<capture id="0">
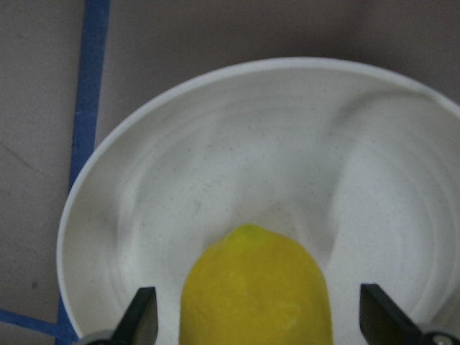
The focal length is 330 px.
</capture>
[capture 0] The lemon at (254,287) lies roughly 5.5 cm from the fingertips.
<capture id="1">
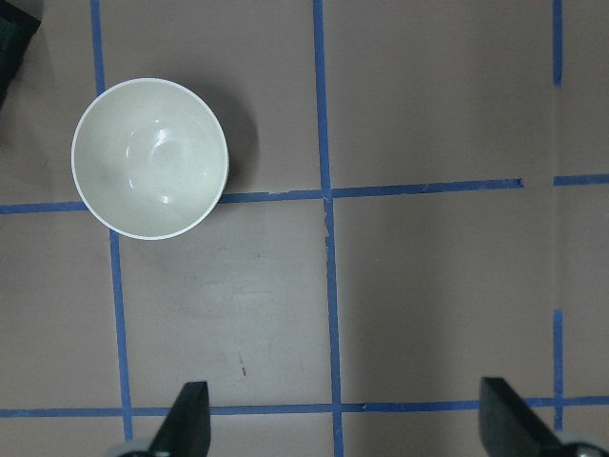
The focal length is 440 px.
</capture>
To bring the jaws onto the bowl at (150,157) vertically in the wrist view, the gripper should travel 10.2 cm up.
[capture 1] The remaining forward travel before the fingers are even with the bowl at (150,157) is 32.8 cm.
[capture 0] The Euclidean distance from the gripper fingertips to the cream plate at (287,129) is 8.1 cm.
